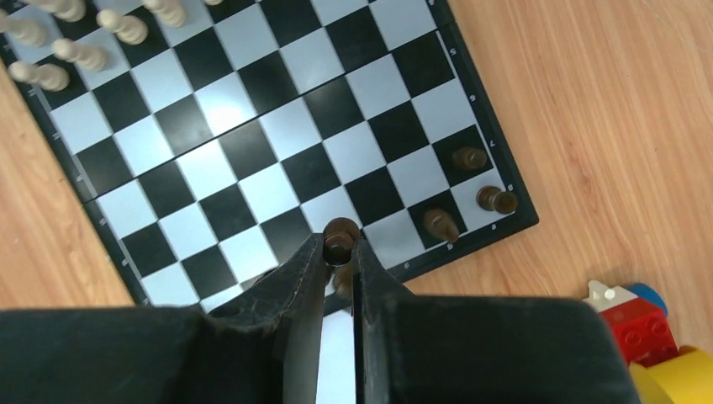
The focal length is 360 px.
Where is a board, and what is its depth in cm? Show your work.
Pixel: (283, 118)
Opposite edges: (55, 155), (511, 155)
Span in the image = 511 - 55 = 456 px
Actual span: about 30.8 cm
Distance from the camera = focal length * actual span / span in the image = 360 * 30.8 / 456 = 24.3 cm
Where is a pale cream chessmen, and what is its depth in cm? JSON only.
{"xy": [129, 29], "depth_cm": 22.5}
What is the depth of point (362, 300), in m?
0.081
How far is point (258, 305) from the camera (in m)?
0.077
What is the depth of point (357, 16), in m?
0.227
